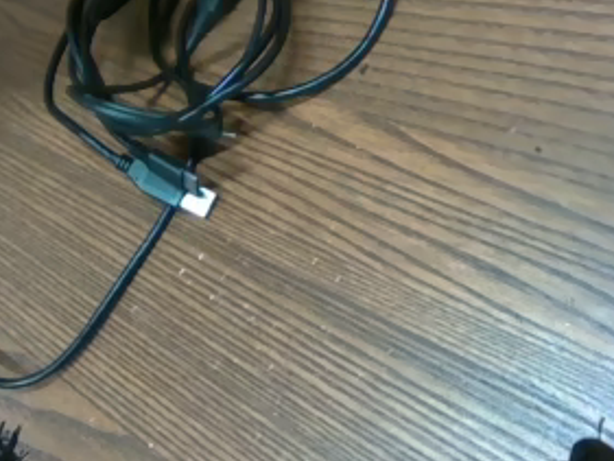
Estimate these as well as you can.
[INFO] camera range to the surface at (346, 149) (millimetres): 295
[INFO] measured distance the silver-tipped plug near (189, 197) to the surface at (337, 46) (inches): 3.7
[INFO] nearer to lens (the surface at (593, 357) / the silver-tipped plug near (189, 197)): surface at (593, 357)
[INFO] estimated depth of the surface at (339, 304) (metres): 0.275
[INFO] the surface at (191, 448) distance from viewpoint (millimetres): 280
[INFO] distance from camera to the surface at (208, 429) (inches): 11.0
